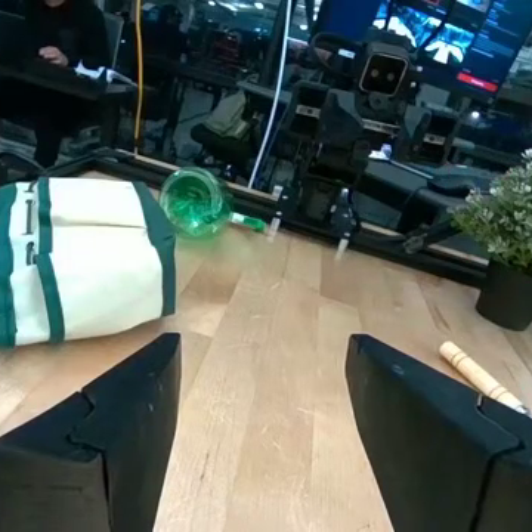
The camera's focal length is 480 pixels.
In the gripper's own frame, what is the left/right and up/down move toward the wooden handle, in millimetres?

right 230 and down 192

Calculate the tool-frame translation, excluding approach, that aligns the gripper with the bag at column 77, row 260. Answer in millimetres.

left 116 and down 59

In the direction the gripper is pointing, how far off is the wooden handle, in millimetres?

324

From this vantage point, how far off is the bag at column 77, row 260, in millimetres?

354

